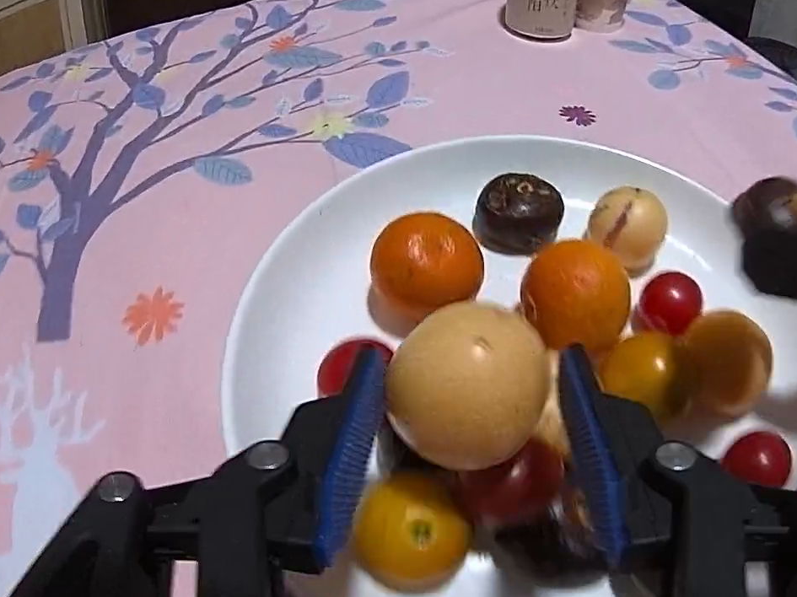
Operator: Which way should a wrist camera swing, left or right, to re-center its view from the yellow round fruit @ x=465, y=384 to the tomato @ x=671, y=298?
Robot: right
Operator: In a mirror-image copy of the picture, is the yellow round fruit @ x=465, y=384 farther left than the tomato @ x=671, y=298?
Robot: no
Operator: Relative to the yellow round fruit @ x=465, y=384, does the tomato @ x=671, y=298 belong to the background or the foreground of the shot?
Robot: the background
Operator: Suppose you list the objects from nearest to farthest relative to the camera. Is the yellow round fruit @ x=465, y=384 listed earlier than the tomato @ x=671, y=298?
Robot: yes
